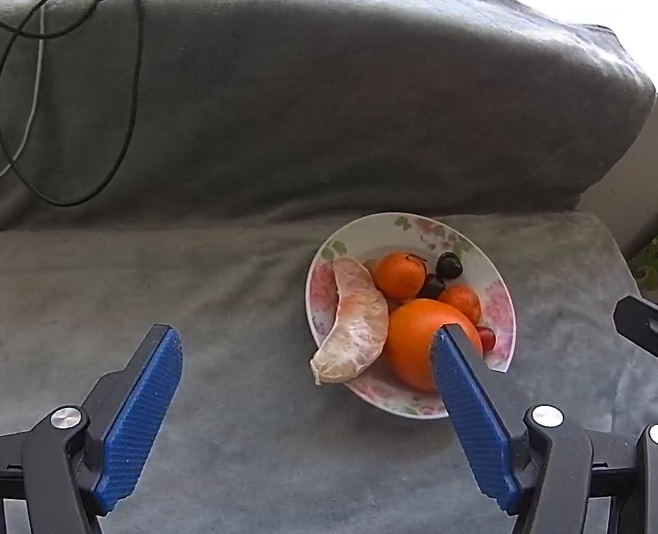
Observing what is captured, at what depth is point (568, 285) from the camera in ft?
1.35

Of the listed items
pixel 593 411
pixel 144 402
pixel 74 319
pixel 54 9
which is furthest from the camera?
pixel 593 411

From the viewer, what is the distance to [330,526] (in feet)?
0.83

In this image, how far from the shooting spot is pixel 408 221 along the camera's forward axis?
0.37 meters

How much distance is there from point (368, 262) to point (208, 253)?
13.1 cm

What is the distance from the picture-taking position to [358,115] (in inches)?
12.88

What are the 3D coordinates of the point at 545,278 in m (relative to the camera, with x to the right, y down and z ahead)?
(0.226, 0.017, 0.410)

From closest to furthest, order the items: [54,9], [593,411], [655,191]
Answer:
[54,9], [593,411], [655,191]

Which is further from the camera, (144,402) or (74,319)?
(74,319)

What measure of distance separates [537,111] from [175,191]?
0.34m

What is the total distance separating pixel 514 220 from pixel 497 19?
222 mm

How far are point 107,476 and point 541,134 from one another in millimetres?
440

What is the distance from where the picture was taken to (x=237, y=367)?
30.2 centimetres

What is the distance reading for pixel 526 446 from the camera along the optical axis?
0.237 ft

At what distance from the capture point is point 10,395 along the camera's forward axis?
0.24 meters

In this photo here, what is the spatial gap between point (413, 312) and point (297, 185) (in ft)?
0.53

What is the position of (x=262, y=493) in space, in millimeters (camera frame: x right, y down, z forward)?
(-42, 153, 258)

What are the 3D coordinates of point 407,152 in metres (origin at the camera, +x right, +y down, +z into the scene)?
(0.071, -0.101, 0.370)

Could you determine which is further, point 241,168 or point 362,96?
point 241,168

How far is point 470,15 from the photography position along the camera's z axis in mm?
291

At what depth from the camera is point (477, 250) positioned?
36.9cm

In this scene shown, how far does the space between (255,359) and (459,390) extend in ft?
0.76

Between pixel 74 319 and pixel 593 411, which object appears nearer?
pixel 74 319
